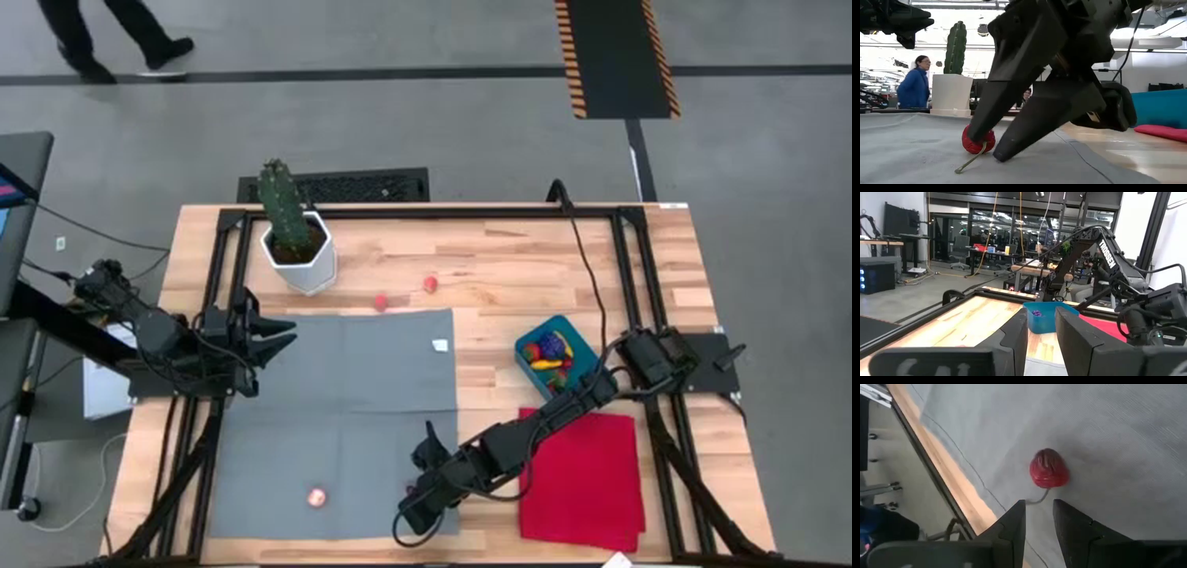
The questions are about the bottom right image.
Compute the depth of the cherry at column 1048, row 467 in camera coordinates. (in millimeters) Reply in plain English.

In this image, the depth of the cherry at column 1048, row 467 is roughly 94 mm.

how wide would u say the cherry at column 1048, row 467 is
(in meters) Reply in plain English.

The real width of the cherry at column 1048, row 467 is roughly 0.022 m.

